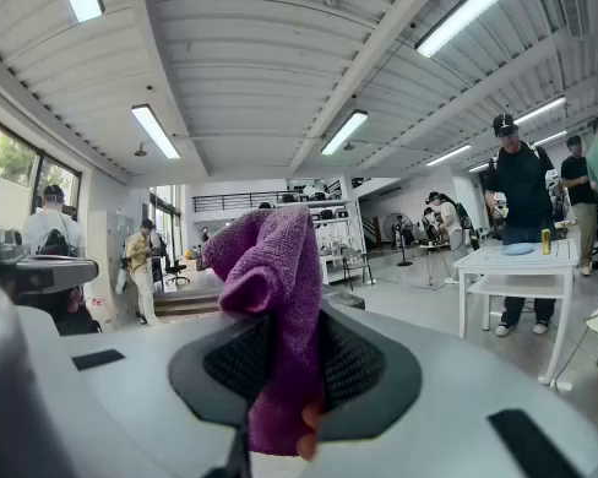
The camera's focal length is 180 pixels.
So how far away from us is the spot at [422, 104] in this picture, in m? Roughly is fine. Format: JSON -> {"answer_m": 2.16}
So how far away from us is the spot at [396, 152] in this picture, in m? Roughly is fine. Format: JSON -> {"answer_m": 3.89}
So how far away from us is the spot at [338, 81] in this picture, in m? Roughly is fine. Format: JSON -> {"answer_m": 1.74}
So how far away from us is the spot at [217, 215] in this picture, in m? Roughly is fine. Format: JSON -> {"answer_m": 4.68}
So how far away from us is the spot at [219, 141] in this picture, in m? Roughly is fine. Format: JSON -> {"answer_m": 2.80}
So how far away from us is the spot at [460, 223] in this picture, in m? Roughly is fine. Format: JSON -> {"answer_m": 2.30}
